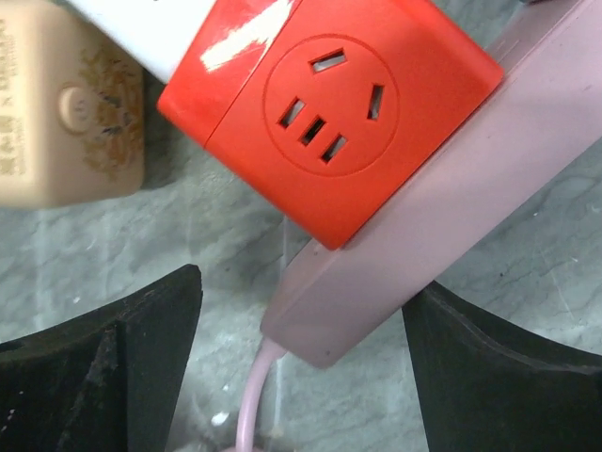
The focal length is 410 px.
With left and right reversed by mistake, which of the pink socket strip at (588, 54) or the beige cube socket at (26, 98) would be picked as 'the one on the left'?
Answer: the pink socket strip
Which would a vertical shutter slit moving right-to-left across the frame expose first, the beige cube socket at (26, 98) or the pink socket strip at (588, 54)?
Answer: the pink socket strip
